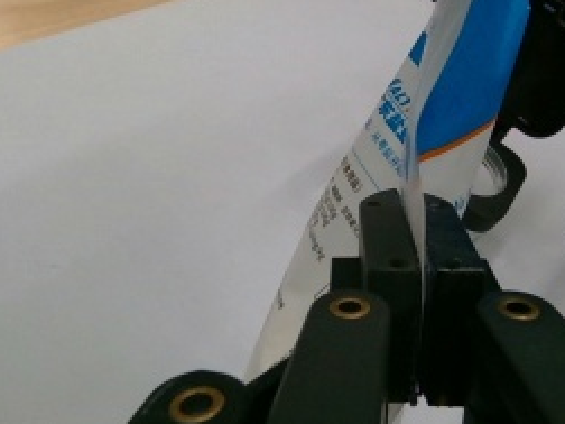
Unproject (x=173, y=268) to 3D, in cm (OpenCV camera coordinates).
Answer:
(-6.1, 3.2, 28.9)

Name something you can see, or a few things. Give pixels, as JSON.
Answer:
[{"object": "pouch", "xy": [451, 99]}]

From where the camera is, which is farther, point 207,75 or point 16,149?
point 207,75

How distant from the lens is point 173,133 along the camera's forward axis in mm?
353

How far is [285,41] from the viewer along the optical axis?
1.488 feet

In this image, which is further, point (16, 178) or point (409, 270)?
point (16, 178)

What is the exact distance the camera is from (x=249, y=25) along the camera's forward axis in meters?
0.45

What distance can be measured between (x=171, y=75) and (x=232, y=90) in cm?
4.6

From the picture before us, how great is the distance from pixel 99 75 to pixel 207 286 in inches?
7.29

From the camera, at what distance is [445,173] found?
121mm

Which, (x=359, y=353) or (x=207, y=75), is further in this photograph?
(x=207, y=75)

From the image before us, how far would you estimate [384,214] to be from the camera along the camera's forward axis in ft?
0.34

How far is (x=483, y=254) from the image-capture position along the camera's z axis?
1.144 ft

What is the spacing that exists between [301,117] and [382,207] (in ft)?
0.96

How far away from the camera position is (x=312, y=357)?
0.207 ft

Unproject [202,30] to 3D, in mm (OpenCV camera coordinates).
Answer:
(-66, -155, 434)

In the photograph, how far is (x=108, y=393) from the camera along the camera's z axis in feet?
0.79

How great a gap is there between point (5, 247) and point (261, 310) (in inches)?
5.39
